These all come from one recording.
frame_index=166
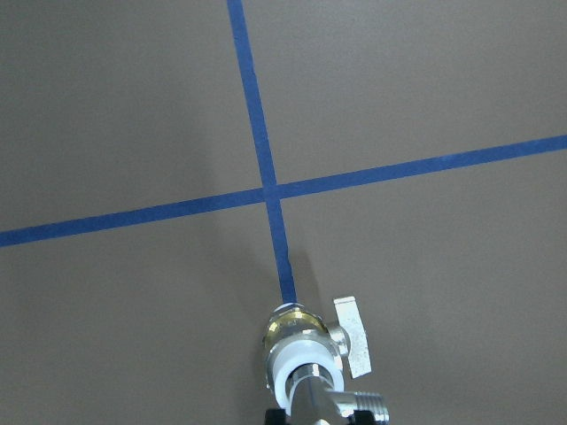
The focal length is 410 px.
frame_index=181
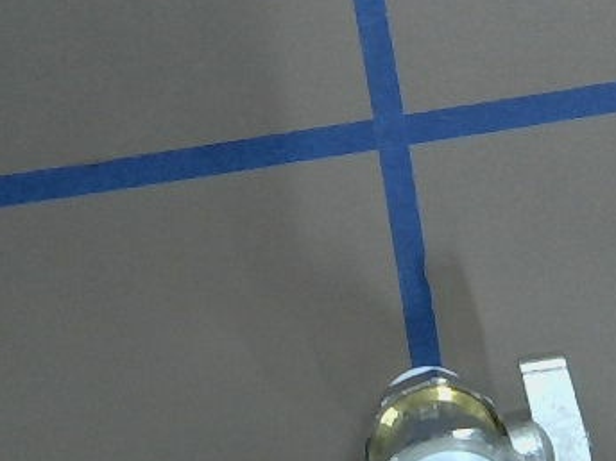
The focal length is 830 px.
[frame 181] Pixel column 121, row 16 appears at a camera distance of 27 centimetres.
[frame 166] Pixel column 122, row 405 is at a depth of 28 centimetres.
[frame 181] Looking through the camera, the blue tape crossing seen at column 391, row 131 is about 26 centimetres away.
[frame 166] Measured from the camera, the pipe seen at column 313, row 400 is 16 centimetres away.
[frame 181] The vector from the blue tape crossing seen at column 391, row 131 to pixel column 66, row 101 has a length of 10 centimetres.
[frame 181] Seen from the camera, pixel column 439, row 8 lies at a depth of 26 centimetres.
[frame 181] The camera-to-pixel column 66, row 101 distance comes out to 27 centimetres.
